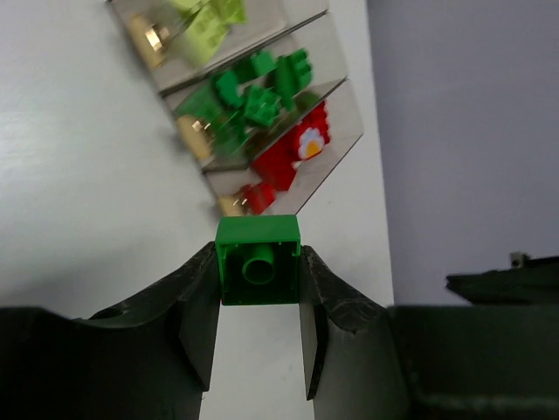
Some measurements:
1. Not the pixel distance, the real one: how far is the spot at pixel 102,238 from the spot at pixel 257,269?
(A) 183 mm
(B) 115 mm
A
2. Between the spot at pixel 383,155 and the spot at pixel 221,121, what's the distance?
(A) 1017 mm
(B) 497 mm
B
3. How far does the spot at pixel 445,142 lie from the point of view of this shot?
(A) 1117 mm
(B) 3619 mm
(C) 2010 mm
(D) 621 mm
D
4. Checking: how far is the spot at pixel 257,269 from my camera right now?
(A) 88 mm
(B) 213 mm
(C) 137 mm
(D) 330 mm
C
5. Tell me how far into the scene the spot at pixel 383,155 sits, measured from the camera.
(A) 699 mm
(B) 333 mm
A
6. From where the camera stands, is the spot at pixel 393,43 or the spot at pixel 160,68 closer?
(A) the spot at pixel 393,43
(B) the spot at pixel 160,68
B
7. Compute the norm of the vector from the spot at pixel 160,68 to the spot at pixel 393,43.
(A) 519 mm
(B) 254 mm
A
